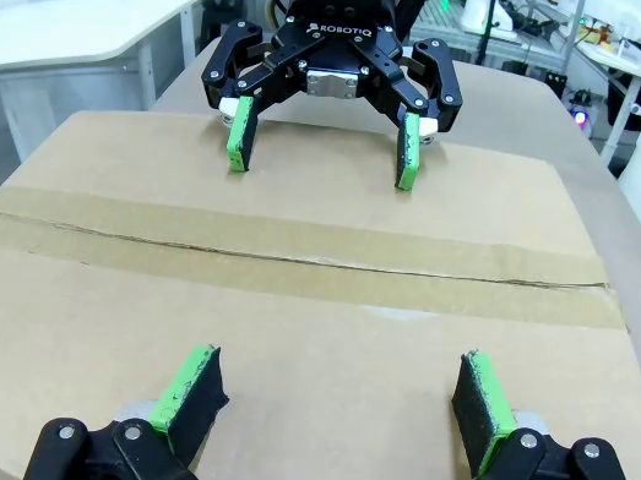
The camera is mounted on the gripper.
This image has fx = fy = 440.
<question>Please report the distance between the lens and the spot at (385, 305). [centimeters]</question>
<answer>17.8</answer>
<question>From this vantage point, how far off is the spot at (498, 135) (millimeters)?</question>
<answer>517</answer>
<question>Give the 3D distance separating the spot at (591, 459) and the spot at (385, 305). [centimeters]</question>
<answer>10.8</answer>
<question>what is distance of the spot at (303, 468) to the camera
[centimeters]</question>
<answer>12.3</answer>
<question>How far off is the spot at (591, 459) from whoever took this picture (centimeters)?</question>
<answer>7.9</answer>
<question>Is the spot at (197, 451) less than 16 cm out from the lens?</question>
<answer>yes</answer>
